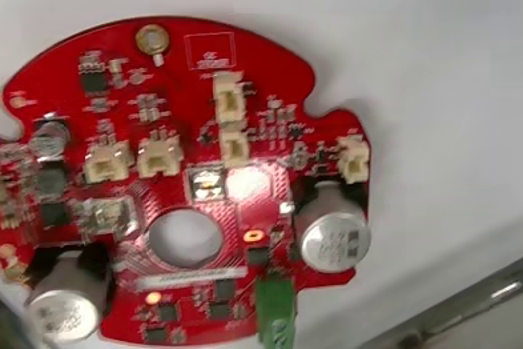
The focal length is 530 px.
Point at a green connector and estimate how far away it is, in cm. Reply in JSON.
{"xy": [274, 304], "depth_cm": 13.0}
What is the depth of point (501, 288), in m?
0.147
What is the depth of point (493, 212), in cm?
14.3
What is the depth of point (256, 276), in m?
0.137
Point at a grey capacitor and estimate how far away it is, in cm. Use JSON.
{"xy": [328, 232], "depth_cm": 11.2}
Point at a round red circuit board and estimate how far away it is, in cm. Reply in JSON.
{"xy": [234, 128], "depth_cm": 11.2}
